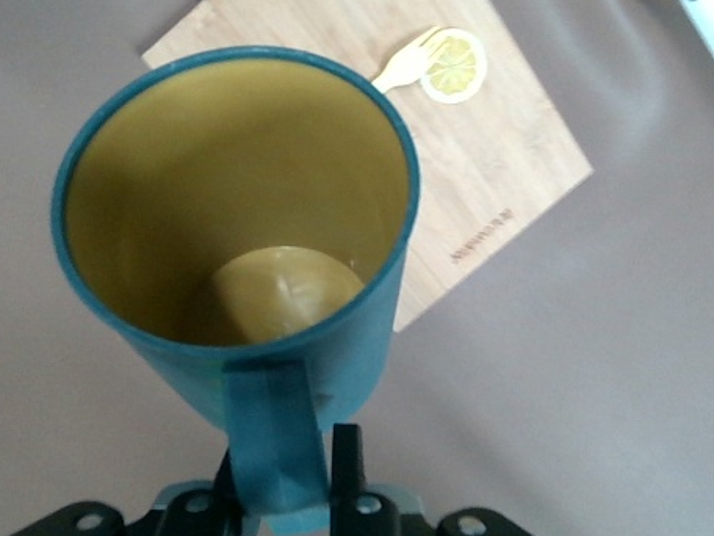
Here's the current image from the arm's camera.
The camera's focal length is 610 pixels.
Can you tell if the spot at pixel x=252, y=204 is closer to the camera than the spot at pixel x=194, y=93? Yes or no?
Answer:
No.
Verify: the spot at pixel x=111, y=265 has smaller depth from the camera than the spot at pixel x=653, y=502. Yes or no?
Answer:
Yes.
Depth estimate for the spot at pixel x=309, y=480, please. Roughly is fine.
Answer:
5 in.
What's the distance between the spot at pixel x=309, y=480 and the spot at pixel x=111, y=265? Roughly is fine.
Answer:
3 in.
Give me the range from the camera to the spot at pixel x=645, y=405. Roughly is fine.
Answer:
28 in.
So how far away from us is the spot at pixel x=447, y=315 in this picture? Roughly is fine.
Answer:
24 in.
